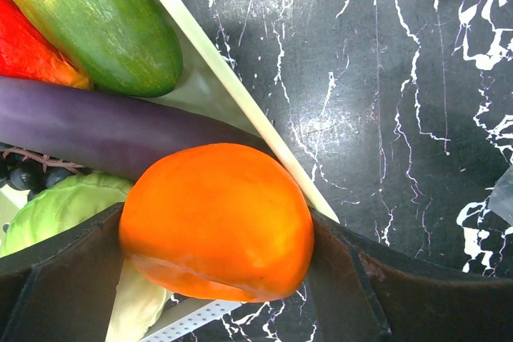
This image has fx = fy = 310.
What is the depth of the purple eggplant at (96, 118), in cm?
15.5
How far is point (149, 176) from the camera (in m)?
0.11
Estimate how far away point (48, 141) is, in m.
0.14
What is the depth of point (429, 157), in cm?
20.7
